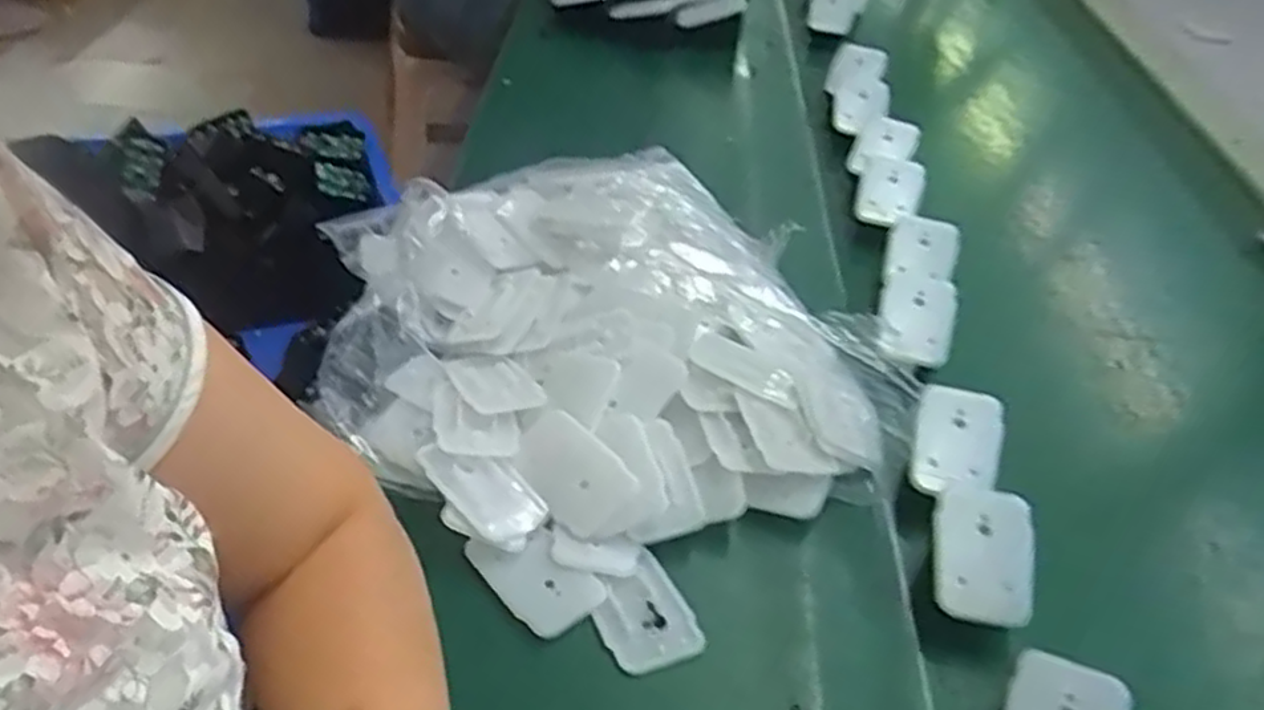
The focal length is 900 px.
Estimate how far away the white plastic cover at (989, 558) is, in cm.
44.1
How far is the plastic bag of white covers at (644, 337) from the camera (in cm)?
53.9
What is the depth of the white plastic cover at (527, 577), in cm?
44.5
